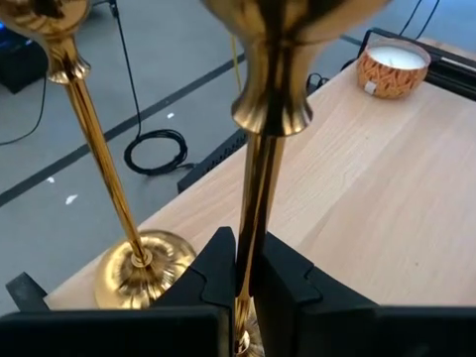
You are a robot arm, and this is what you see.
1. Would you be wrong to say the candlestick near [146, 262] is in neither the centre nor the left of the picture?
yes
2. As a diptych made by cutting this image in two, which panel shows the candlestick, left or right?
left
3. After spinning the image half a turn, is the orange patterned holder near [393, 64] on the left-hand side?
yes
